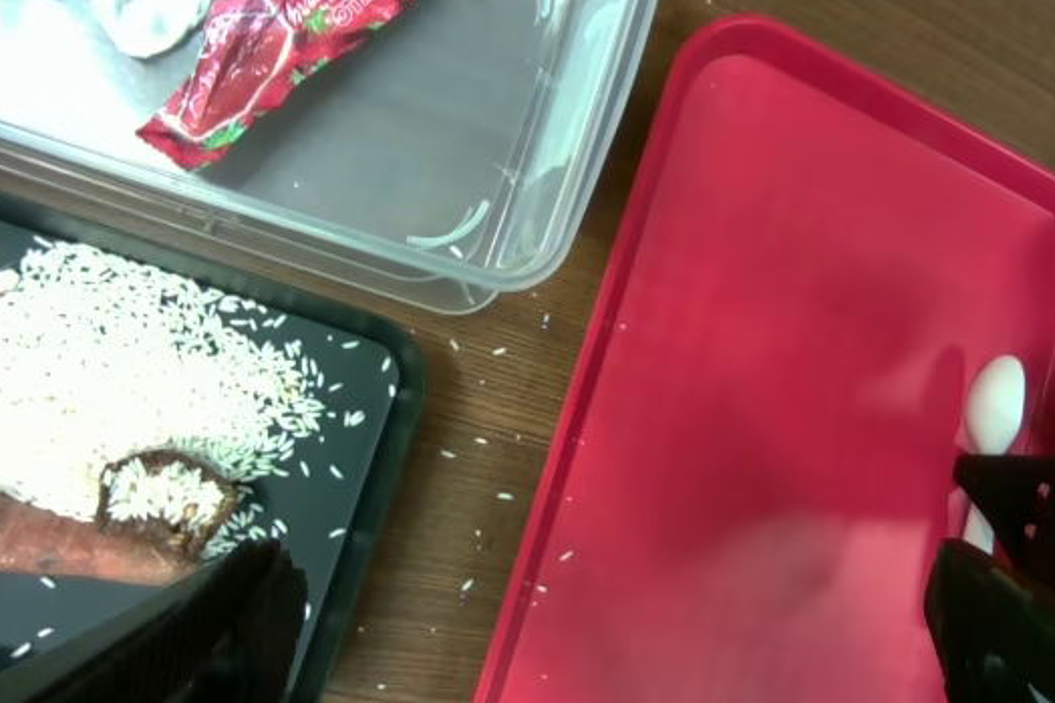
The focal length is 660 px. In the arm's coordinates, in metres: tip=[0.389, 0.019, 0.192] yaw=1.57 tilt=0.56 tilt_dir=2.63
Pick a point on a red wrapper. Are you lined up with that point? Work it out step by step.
Red wrapper: at (284, 25)
Spot straight below the gripper: (478, 430)
Error right in the image ≈ -0.079 m
Error up in the image ≈ 0.158 m
Image right, in the arm's axes = (cos(yaw), sin(yaw)) = (cos(1.57), sin(1.57)) = (0.001, 1.000)
Image up, in the arm's axes = (-sin(yaw), cos(yaw)) = (-1.000, 0.001)
Move = error right × image right + error up × image up = -0.079 × (0.001, 1.000) + 0.158 × (-1.000, 0.001) = (-0.158, -0.079) m
New position = tip + move = (0.389, 0.019) + (-0.158, -0.079) = (0.231, -0.060) m
Distance to move = √((-0.158)² + (-0.079)²) = 0.177 m
Lined up (within 0.02 m)? 0.177 ≥ 0.02, so no
